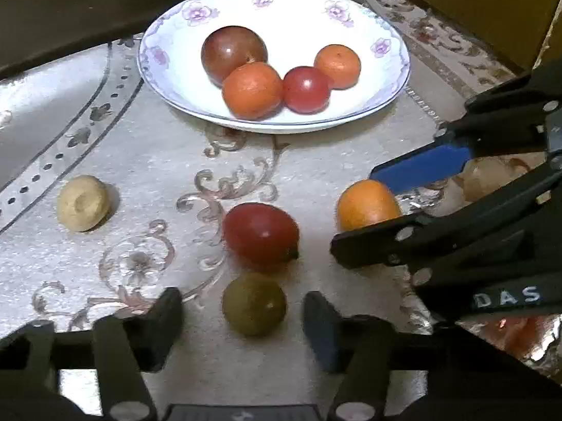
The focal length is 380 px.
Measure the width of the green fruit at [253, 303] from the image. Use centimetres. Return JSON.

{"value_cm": 2.5}

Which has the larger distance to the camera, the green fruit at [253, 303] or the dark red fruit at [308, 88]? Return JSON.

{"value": "dark red fruit"}

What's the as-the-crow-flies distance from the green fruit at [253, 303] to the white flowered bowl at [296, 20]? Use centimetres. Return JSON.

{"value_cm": 23.7}

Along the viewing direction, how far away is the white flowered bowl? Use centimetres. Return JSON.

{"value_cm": 28.1}

